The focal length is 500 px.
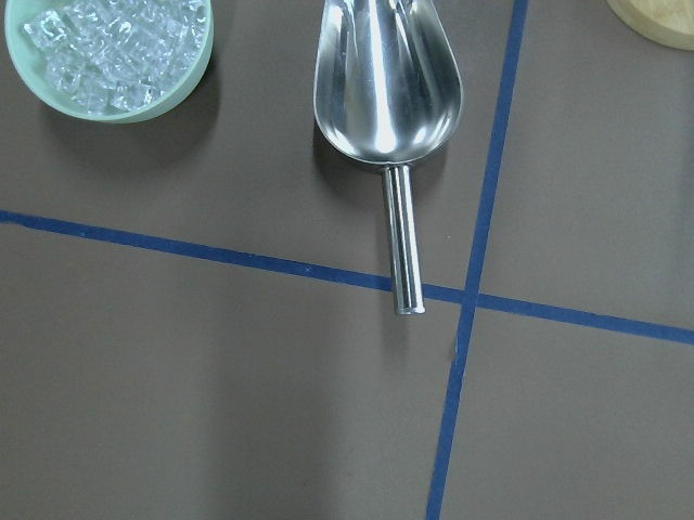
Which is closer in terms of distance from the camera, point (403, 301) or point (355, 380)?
point (403, 301)

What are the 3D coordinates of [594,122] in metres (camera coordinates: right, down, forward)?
(0.177, -0.097, 0.360)

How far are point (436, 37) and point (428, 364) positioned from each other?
0.742 feet

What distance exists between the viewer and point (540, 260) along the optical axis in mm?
357

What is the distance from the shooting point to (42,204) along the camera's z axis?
373 mm

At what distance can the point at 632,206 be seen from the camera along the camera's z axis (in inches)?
14.03

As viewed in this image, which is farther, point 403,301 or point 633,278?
point 633,278

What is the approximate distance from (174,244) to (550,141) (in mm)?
283

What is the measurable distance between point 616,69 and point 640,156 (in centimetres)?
6.5

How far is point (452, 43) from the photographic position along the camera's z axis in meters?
0.366

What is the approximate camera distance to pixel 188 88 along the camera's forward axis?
33.4 centimetres

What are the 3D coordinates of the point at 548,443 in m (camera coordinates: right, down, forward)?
(0.140, 0.130, 0.352)

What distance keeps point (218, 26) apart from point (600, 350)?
14.32 inches

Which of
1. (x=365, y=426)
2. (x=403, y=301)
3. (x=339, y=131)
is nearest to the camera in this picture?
(x=403, y=301)

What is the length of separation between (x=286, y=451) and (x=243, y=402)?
0.047m

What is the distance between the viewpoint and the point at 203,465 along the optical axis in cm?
36.1

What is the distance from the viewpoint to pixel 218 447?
0.361 metres

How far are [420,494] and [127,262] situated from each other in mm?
269

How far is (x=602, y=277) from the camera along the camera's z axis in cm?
35.5

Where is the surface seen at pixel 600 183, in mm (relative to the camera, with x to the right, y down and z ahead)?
(180, -53, 358)

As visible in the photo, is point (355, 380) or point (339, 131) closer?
point (339, 131)

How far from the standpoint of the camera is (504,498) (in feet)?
1.154

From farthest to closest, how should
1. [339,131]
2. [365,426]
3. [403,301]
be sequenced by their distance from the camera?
[365,426]
[339,131]
[403,301]
